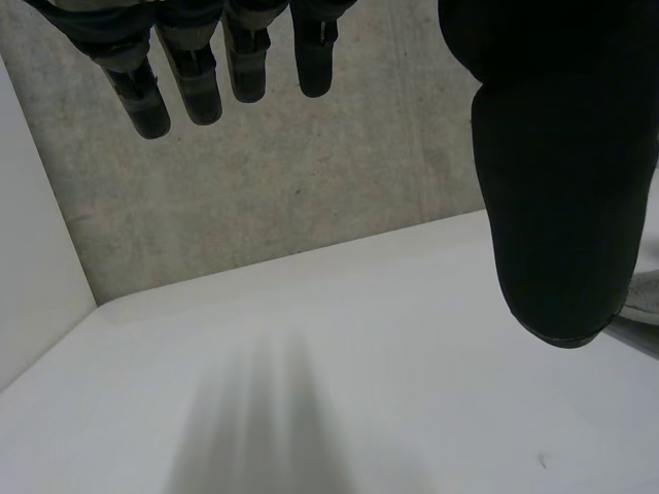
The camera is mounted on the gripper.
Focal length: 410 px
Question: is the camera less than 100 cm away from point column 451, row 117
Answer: Yes

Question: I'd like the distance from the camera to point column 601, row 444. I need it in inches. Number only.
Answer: 7.5

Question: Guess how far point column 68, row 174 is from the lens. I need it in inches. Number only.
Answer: 24.0

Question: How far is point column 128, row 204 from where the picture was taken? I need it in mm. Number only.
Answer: 632

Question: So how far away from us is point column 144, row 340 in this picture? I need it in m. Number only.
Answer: 0.451

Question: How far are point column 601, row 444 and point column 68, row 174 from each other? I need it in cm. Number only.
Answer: 70.6

